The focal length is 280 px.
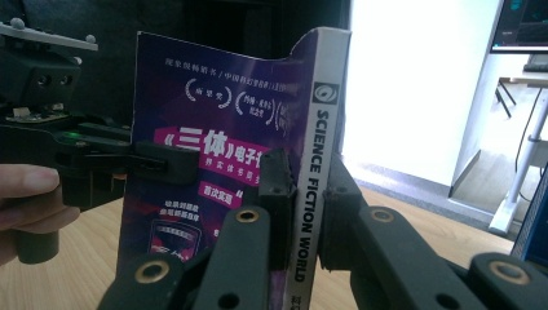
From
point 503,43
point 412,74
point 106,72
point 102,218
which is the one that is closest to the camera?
point 102,218

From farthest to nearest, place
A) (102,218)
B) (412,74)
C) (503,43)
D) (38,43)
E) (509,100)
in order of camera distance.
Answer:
(509,100) → (412,74) → (503,43) → (102,218) → (38,43)

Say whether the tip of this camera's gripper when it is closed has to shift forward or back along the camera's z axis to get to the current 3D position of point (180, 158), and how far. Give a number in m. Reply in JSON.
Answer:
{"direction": "forward", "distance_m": 0.064}

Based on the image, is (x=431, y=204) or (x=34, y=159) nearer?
(x=34, y=159)

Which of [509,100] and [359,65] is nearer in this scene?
[359,65]

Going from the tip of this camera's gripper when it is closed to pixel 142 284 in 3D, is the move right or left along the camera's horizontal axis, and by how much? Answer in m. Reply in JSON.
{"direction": "left", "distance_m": 0.033}

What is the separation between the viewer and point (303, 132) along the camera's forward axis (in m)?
0.076

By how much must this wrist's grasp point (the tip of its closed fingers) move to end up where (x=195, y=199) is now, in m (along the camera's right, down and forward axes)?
(-0.060, 0.023, 0.074)

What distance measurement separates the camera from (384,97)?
5.774ft

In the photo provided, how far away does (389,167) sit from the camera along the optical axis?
1.869m

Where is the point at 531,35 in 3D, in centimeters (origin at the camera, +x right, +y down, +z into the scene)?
(120.4, -55.6, 130.5)

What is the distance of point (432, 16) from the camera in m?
1.485

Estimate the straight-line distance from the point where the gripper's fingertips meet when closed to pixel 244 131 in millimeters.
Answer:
73

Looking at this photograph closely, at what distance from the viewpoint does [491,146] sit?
2363 millimetres

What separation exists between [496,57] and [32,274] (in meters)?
2.161

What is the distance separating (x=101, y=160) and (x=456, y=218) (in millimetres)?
1706

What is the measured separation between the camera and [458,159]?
1.604 m

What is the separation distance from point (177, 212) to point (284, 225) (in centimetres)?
13.0

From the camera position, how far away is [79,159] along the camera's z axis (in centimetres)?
15.4

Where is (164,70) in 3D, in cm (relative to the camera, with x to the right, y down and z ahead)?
(-6.7, -5.2, 17.3)

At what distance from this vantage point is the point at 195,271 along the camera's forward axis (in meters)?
0.061

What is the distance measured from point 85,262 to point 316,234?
1.299 ft

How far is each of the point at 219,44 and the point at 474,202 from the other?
1650 mm

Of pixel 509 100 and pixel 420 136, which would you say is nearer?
pixel 420 136

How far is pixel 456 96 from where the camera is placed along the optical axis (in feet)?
4.941

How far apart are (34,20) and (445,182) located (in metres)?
2.025

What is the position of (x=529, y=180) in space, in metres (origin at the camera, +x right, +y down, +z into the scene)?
(1.490, 0.149, 1.625)
